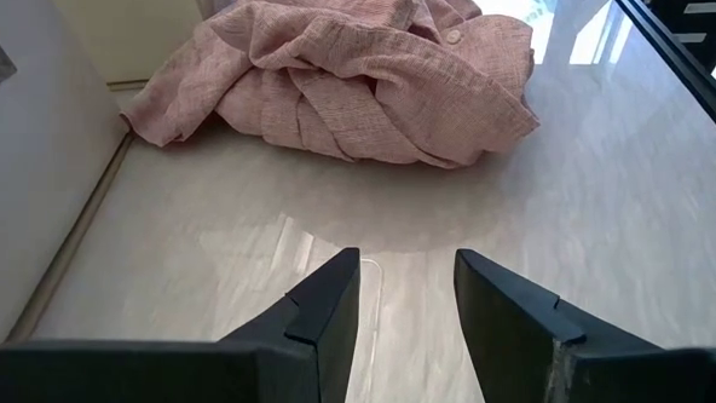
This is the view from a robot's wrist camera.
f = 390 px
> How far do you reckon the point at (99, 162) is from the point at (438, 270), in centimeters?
25.2 cm.
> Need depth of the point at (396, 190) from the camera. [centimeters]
25.7 cm.
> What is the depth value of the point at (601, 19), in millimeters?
403 mm.
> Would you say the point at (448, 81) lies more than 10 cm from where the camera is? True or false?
True.
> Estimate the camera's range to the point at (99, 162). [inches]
11.2 in.
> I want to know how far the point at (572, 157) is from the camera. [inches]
10.5 in.
